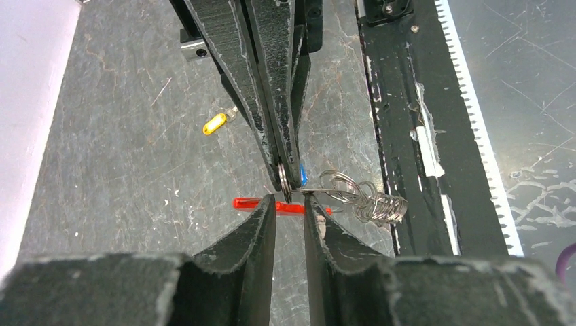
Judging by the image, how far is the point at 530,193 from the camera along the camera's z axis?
326 mm

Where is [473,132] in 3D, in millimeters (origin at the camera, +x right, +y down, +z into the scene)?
(226, -39, 365)

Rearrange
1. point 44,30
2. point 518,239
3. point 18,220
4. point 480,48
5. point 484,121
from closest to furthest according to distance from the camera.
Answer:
point 518,239 < point 484,121 < point 480,48 < point 18,220 < point 44,30

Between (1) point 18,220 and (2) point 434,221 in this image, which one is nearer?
(2) point 434,221

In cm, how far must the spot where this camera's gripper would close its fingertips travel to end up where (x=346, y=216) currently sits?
25.4

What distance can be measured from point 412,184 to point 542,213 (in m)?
0.135

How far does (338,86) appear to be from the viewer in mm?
451

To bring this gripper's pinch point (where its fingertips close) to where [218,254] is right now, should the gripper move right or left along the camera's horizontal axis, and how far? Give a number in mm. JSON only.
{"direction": "left", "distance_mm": 18}

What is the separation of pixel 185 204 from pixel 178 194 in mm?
25

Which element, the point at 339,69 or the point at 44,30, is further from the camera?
the point at 44,30

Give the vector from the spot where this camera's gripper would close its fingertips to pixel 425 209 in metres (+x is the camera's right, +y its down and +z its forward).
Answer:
(0.164, 0.037, 0.208)

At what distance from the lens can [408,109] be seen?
404mm

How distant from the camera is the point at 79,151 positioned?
23.80 inches

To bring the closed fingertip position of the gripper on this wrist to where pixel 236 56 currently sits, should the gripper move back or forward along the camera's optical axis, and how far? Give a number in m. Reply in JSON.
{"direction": "back", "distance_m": 0.035}

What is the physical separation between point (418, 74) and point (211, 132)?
0.337 m

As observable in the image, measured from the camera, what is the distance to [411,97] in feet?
1.337

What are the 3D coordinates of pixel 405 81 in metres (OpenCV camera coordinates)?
(0.161, -0.117, 0.418)

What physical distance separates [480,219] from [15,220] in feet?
2.708

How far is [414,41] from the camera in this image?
430 mm

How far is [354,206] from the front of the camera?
38.0 centimetres

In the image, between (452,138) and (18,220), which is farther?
(18,220)

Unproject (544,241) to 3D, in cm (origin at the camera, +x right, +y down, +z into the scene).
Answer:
(26.7, 8.2, 30.9)

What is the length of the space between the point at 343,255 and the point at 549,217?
35.5 cm

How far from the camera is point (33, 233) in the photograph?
575 millimetres

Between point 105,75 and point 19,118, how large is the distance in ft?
0.672

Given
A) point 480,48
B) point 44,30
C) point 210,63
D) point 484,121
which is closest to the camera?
point 484,121

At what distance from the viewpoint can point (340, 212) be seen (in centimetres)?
39.2
